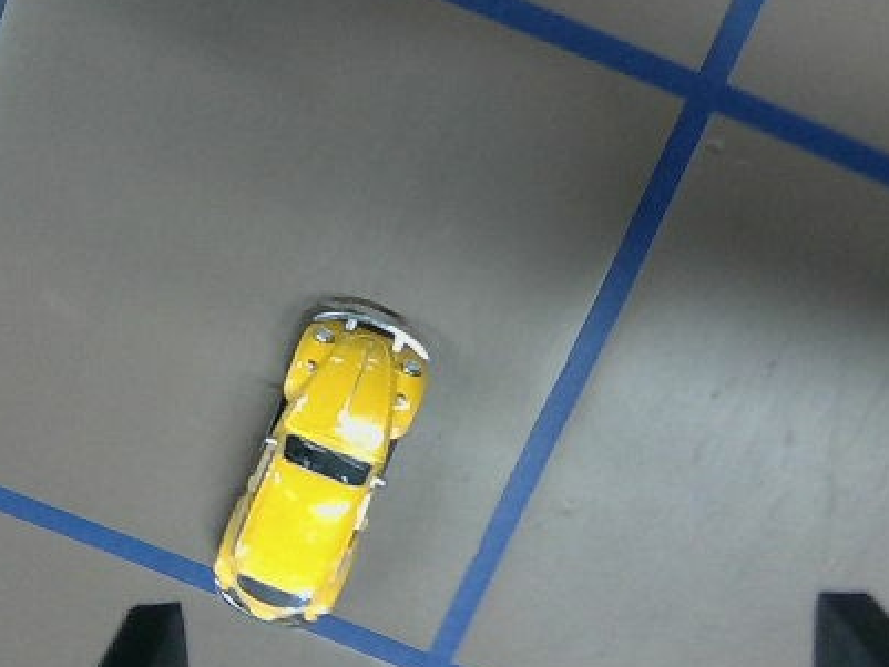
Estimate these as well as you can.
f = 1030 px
**Question:** I'm wondering whether the yellow beetle car located at [358, 373] is less wide than 4 in. (yes/no)
**Answer:** yes

**Question:** What's the overall length of the yellow beetle car located at [358, 373]? Give it in inches. Digits only.
**Answer:** 4.7

**Question:** the depth at the yellow beetle car located at [358, 373]? Give it in inches. Digits only.
**Answer:** 13.9

